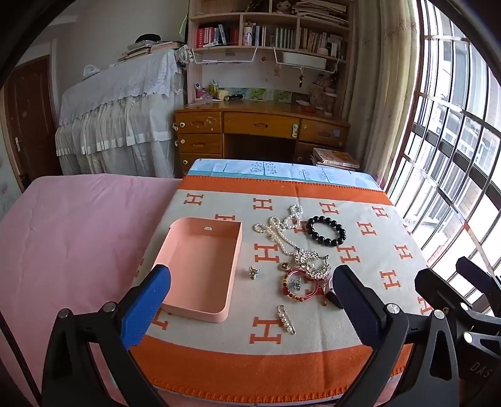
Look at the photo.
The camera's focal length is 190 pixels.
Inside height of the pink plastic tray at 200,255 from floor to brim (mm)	42 mm
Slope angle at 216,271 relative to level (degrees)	1 deg
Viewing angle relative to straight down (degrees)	52 deg
